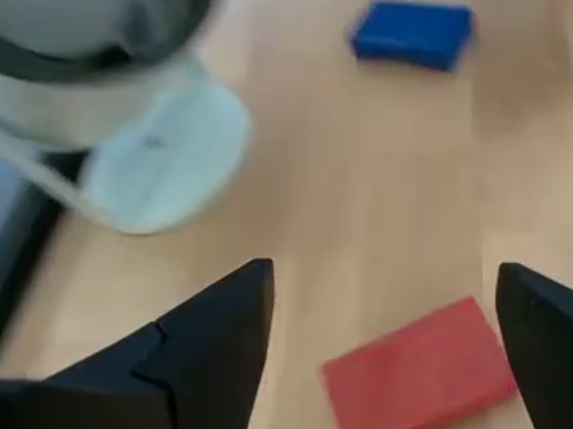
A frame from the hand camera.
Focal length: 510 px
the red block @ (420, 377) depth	17.3 centimetres
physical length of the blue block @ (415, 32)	6.5 centimetres
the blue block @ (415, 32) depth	27.4 centimetres
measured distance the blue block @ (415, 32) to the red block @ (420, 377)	18.0 centimetres
